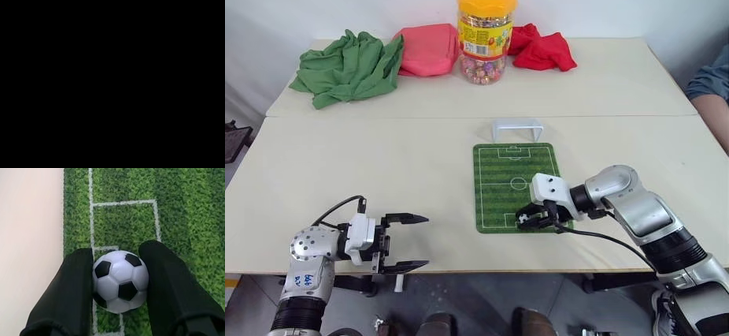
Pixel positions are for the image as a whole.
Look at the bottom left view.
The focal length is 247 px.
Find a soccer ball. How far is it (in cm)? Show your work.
Pixel: (121, 280)
Edge pixels: (120, 250), (120, 313)
Apparent span = 313 - 250 = 63 px
Physical span ≈ 2.2 cm
Distance = focal length × physical span / apparent span = 247 × 2.2 / 63 = 8.6 cm
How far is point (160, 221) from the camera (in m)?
0.11
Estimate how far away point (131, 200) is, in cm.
11.7
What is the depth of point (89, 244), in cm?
11.2
